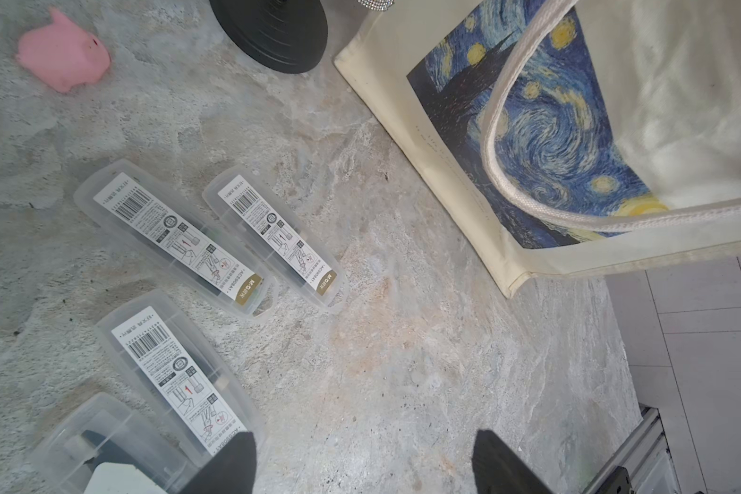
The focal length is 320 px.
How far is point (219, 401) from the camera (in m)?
0.210
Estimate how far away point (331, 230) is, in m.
0.301
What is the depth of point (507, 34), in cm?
23.2
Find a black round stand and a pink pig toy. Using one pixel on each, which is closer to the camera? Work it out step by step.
Black round stand: pixel (265, 4), depth ≈ 28.9 cm
Pink pig toy: pixel (64, 55), depth ≈ 19.5 cm
Comparison: 19.5 < 28.9
Answer: pink pig toy
